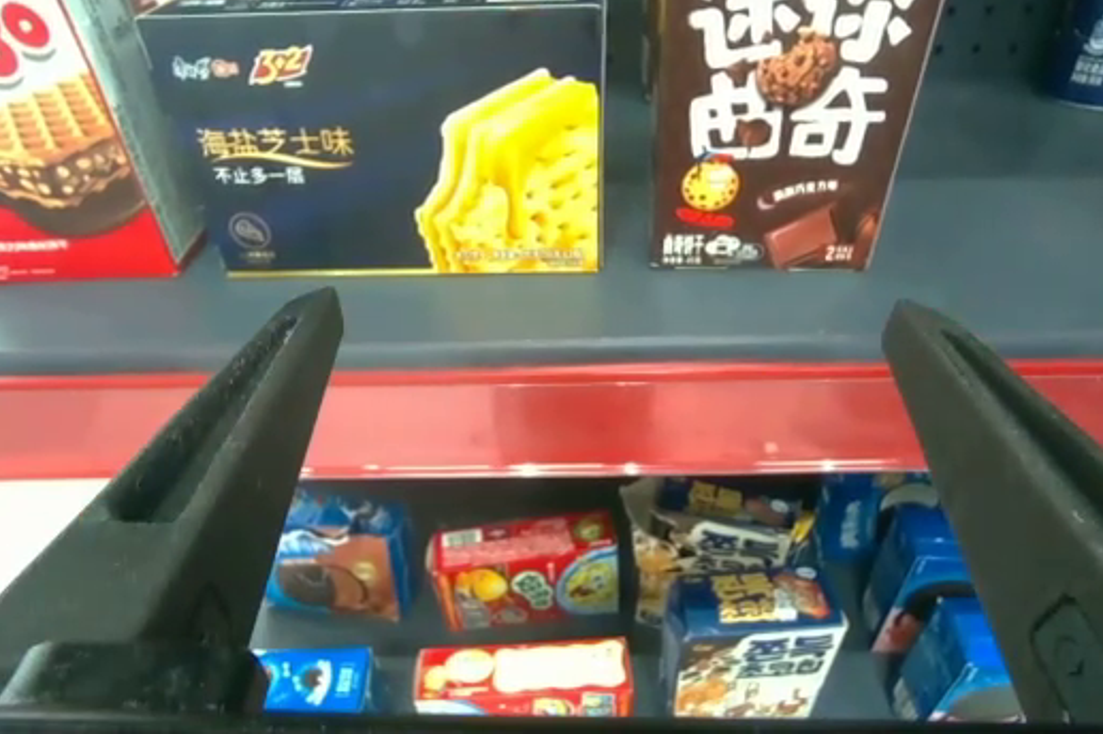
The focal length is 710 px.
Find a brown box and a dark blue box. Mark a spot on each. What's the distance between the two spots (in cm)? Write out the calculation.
Brown box: pixel (794, 114), depth: about 25.1 cm
Dark blue box: pixel (376, 124), depth: about 25.4 cm
Offset across the image: about 15.0 cm
Depth offset = 25.4 - 25.1 = 0.3 cm
Straight-line distance = sqrt(offset across the image^2 + depth offset^2) = sqrt(15.0^2 + 0.3^2) = 15.0 cm
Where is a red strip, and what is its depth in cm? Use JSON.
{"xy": [579, 412], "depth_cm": 25.5}
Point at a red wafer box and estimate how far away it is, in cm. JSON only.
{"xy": [13, 114], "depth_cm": 25.5}
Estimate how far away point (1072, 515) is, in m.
0.079
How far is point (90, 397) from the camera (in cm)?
25.6
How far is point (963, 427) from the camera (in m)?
0.100
